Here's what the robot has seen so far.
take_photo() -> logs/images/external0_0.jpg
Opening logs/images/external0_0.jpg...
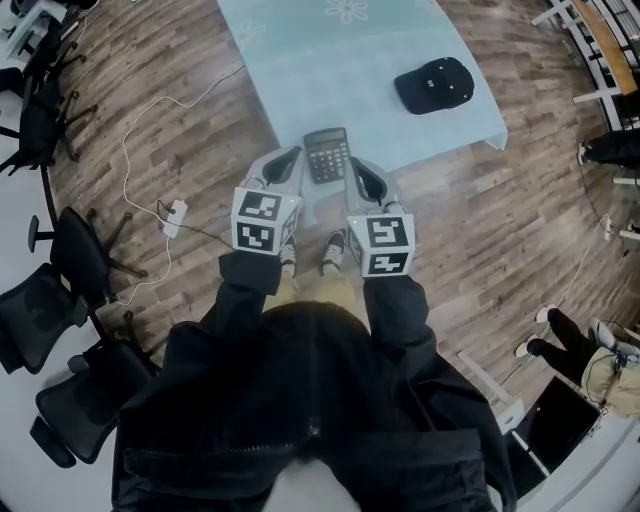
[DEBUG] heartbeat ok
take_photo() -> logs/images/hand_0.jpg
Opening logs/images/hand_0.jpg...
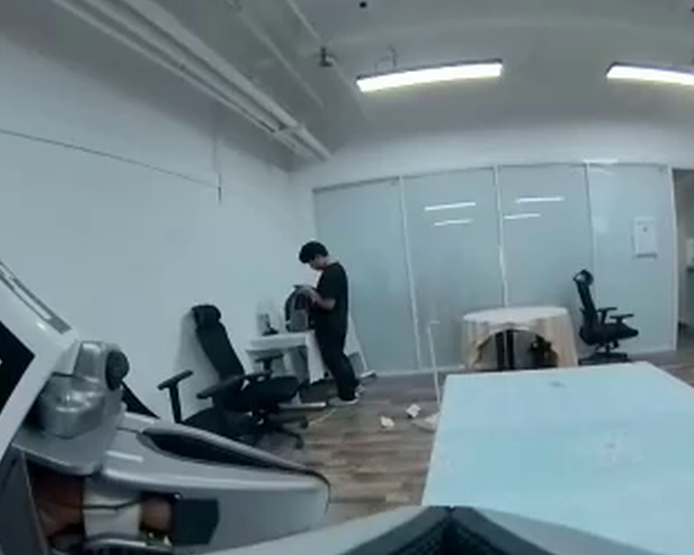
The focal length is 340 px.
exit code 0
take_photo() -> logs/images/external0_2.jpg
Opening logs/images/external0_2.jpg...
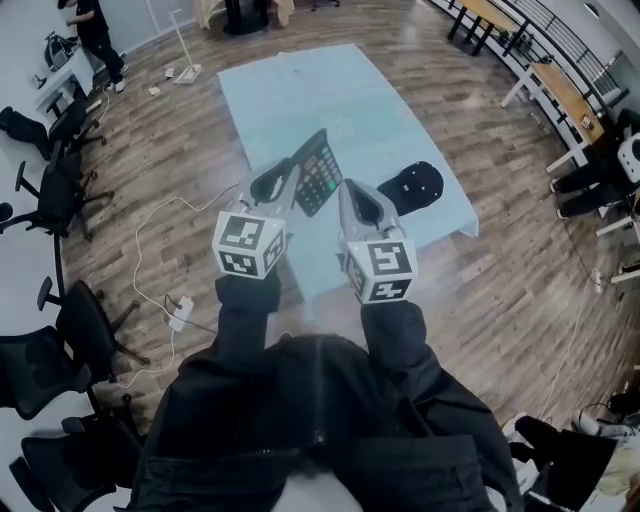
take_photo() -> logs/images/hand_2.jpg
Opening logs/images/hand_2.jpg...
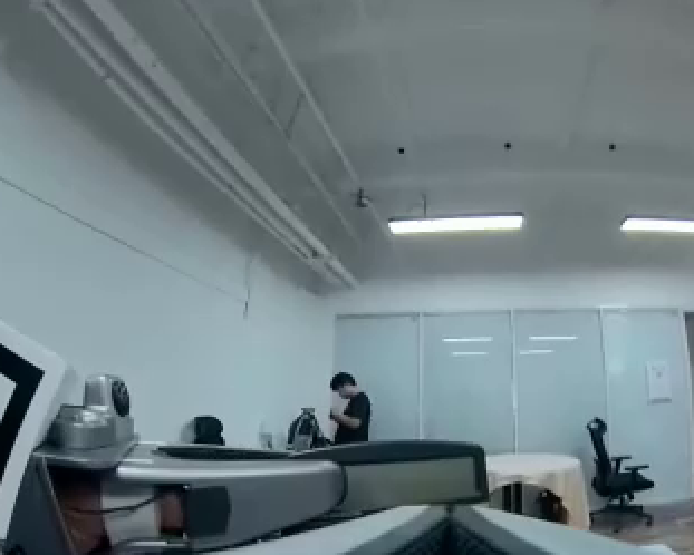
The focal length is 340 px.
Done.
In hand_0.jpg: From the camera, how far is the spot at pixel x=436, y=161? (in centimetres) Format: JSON {"result_cm": 372}
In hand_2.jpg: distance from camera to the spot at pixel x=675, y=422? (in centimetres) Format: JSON {"result_cm": 232}
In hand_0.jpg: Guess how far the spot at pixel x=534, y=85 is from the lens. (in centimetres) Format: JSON {"result_cm": 336}
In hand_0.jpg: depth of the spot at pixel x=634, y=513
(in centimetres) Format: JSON {"result_cm": 30}
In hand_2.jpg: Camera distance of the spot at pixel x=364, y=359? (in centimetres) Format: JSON {"result_cm": 391}
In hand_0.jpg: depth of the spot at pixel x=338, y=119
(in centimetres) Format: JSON {"result_cm": 410}
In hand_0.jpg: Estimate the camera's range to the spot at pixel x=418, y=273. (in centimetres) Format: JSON {"result_cm": 378}
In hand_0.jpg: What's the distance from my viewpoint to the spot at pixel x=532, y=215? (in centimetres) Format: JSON {"result_cm": 337}
